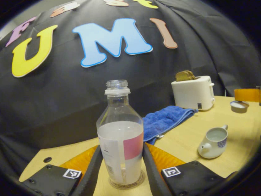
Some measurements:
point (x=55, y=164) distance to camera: 23 cm
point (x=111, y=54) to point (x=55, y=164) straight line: 61 cm
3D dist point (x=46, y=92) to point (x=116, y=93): 43 cm
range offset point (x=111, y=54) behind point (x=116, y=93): 31 cm
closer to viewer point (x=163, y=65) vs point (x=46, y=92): point (x=46, y=92)
